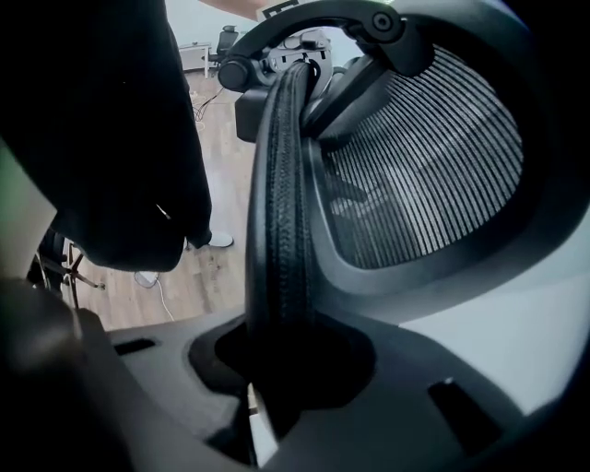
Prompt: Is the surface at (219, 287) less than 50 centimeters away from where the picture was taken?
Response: No

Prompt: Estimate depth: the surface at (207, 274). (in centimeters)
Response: 91.5 centimeters

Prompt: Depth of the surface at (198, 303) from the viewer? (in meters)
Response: 0.827 meters

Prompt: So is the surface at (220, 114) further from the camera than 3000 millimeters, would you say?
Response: No

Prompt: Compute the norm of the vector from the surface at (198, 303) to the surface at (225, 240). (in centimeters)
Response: 51.8 centimeters

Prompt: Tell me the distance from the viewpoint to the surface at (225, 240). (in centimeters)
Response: 101.8 centimeters

